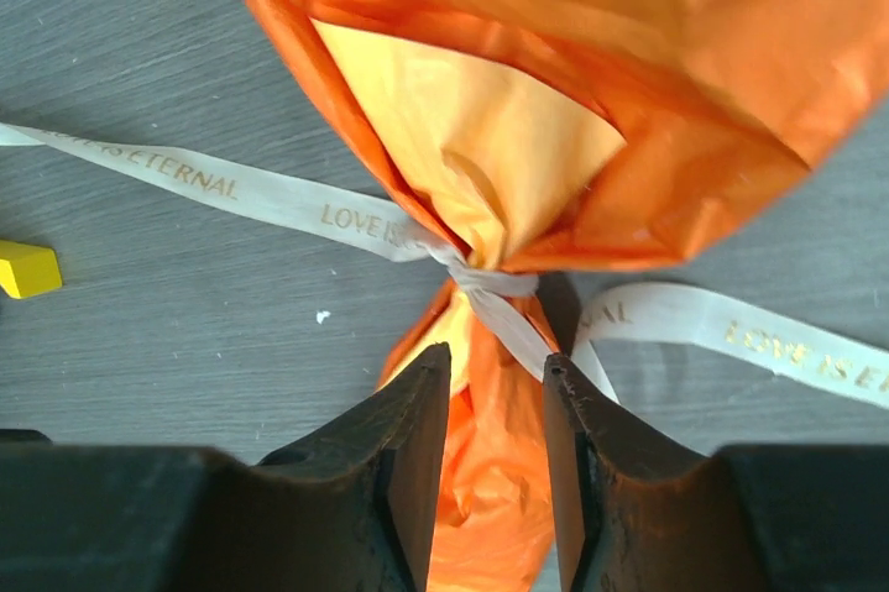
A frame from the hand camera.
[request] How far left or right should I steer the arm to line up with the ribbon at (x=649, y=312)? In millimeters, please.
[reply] Right by 66 millimeters.
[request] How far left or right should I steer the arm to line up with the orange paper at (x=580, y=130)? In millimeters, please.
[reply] Right by 26 millimeters.
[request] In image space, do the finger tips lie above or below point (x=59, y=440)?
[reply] Above.
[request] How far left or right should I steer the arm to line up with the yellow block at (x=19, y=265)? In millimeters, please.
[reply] Left by 284 millimeters.
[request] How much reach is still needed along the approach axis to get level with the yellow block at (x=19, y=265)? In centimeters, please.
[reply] 13.0 centimeters.
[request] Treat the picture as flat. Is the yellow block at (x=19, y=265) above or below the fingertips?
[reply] Above.
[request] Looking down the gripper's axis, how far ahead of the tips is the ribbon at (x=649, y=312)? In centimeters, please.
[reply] 6.3 centimeters.
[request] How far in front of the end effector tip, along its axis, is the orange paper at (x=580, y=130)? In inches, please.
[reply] 2.4 inches.
